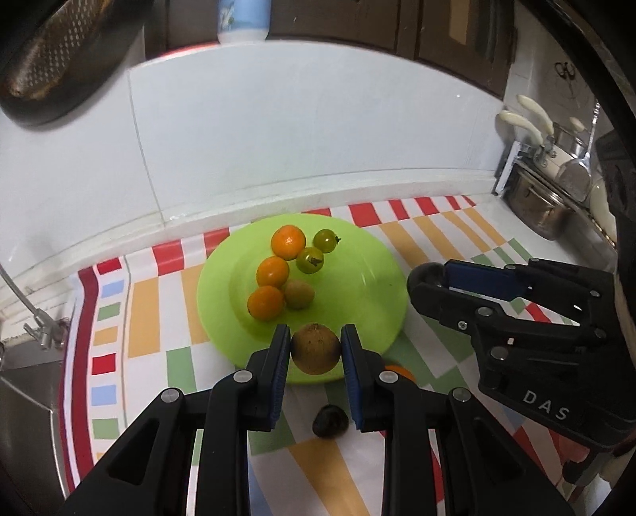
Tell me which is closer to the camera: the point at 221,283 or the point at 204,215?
the point at 221,283

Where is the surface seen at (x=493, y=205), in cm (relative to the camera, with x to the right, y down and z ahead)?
(41.1, -14.7, 44.0)

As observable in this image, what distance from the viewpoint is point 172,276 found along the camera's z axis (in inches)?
10.47

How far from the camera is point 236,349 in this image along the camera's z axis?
19.4cm

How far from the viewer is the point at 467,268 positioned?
128 millimetres

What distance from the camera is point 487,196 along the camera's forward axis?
461 millimetres

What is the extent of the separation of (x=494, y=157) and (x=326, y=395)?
24.54 inches

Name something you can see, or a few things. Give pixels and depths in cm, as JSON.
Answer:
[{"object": "small tan fruit", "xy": [299, 293], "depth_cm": 22.9}, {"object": "brown round fruit", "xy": [316, 349], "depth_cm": 10.7}, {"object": "dark fruit", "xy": [330, 419], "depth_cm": 15.4}, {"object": "lime green plate", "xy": [357, 278], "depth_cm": 26.9}]

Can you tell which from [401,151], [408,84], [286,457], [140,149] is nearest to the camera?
[286,457]

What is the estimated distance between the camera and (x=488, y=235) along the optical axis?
0.361 meters

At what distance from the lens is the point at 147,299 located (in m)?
0.240

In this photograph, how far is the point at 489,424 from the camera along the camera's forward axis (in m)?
0.048

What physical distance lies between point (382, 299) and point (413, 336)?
0.051 metres

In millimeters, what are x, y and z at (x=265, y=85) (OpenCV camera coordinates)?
(-53, -200, 205)

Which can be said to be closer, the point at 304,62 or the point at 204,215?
the point at 304,62

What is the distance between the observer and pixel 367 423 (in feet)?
0.209

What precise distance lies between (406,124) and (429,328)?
0.293 meters

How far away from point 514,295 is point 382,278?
159 millimetres
